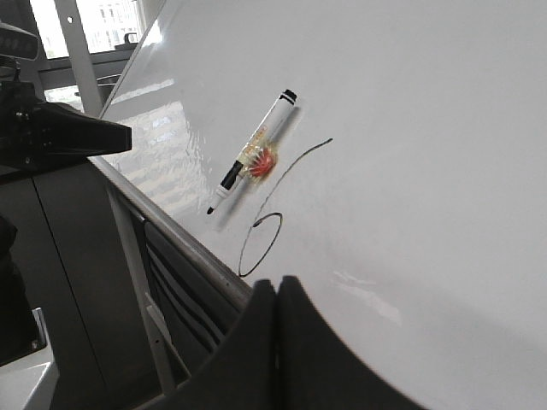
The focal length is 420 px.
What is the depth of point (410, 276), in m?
0.259
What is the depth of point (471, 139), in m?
0.265
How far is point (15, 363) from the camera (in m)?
0.446
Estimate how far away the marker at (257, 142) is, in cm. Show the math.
Physical size ~ 14.1 cm
Edges: (208, 213), (293, 92)
Size in pixels = sqrt((293 - 208)**2 + (213 - 92)**2) = 148 px
Depth = focal length * physical size / size in pixels = 420 * 14.1 / 148 = 40.0 cm
